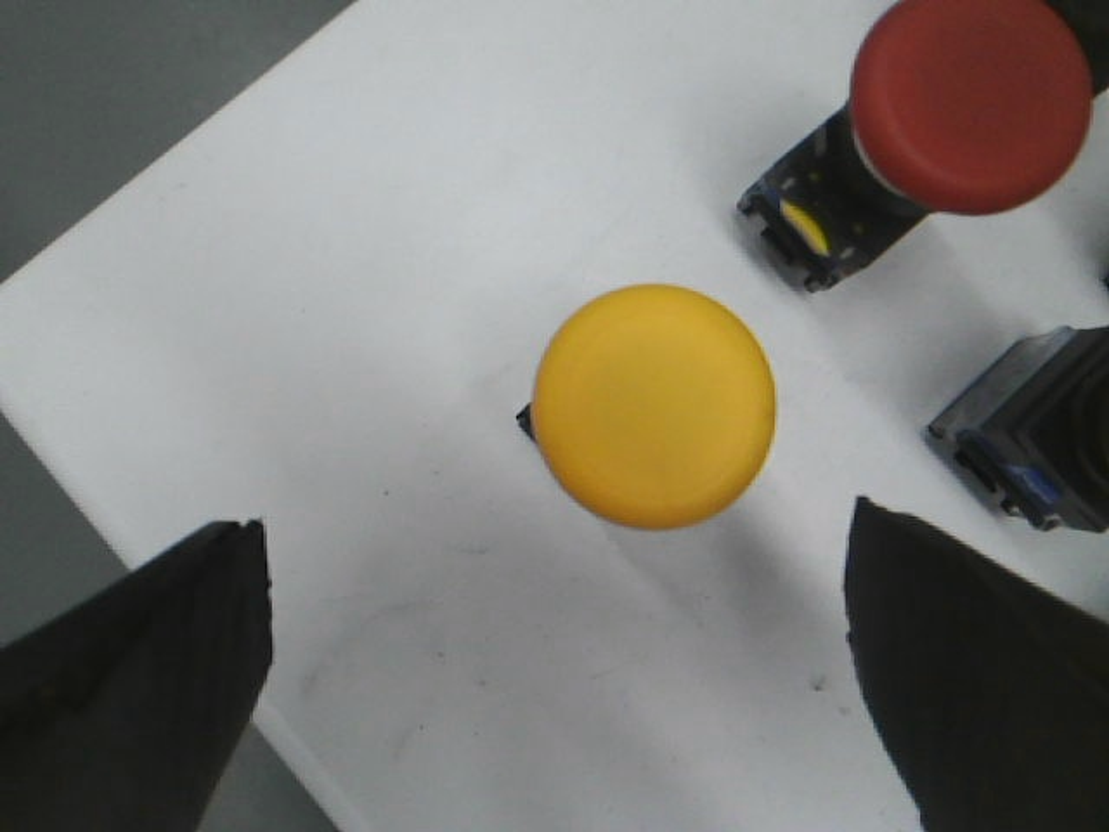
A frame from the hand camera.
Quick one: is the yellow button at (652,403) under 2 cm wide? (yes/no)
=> no
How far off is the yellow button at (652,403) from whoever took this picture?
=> 13.1 cm
